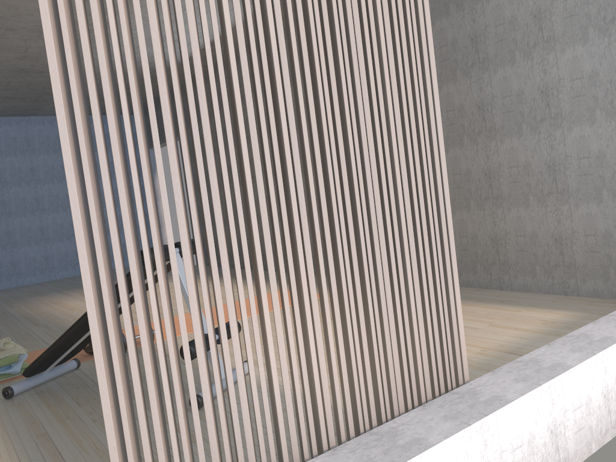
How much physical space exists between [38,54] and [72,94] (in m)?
5.59

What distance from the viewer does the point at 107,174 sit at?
3.47ft

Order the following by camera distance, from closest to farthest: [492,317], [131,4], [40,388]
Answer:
[40,388] < [492,317] < [131,4]

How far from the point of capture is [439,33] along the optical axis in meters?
4.17

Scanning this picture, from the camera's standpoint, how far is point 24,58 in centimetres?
583

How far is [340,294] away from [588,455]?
40.6 inches

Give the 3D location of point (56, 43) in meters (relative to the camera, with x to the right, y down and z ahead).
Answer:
(-0.48, -0.36, 1.02)

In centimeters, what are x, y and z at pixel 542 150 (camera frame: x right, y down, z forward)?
(160, -55, 362)

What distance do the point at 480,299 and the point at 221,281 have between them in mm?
3400

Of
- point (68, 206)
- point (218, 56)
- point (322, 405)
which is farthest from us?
point (68, 206)

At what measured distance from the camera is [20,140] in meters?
8.80

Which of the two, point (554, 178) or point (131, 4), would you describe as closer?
point (554, 178)

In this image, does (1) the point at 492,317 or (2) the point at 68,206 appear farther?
(2) the point at 68,206

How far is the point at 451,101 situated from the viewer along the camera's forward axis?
417cm

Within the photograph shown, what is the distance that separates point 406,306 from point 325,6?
33.6 inches

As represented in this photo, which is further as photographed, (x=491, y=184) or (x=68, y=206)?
(x=68, y=206)

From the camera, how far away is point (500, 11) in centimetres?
373

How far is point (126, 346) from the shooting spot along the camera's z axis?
3498 millimetres

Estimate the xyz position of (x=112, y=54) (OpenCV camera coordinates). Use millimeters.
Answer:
(-2232, -2019, 6099)

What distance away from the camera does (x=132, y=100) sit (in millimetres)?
1094

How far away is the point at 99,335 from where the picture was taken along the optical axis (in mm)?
1045

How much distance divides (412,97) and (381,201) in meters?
0.33

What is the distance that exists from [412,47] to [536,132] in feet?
7.94
